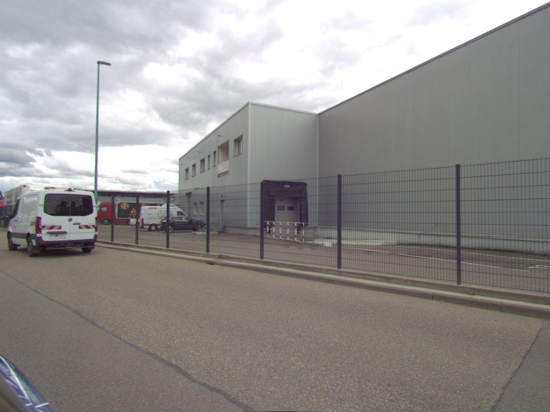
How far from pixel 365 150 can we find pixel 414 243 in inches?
277

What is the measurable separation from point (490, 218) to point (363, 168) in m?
9.05

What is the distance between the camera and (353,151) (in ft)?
77.3

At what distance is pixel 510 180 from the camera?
14.0 m

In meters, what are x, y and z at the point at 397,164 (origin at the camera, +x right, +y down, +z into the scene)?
(7.16, -2.34, 19.80)

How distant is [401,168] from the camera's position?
64.1 feet

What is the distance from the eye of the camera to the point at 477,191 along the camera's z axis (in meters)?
15.3

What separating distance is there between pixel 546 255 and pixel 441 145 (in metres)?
6.85

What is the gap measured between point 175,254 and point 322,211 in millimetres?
16963

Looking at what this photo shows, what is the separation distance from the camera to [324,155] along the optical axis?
26897mm

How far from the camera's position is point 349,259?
36.0ft

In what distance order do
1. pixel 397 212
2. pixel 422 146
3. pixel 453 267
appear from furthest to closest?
pixel 397 212
pixel 422 146
pixel 453 267

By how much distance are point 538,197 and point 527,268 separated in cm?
445

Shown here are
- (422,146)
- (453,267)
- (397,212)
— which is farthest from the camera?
(397,212)

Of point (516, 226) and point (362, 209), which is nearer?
point (516, 226)

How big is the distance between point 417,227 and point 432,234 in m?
1.24

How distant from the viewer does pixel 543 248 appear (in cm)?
1275

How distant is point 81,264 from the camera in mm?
10634

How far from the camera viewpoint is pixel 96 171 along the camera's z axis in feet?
61.8

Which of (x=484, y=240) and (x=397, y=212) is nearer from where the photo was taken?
(x=484, y=240)

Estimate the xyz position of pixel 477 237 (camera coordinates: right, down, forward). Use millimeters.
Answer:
(9097, 1390, 15123)

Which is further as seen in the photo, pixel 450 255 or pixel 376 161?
pixel 376 161

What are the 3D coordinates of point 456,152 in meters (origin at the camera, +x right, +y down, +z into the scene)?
(8.81, -2.51, 16.34)
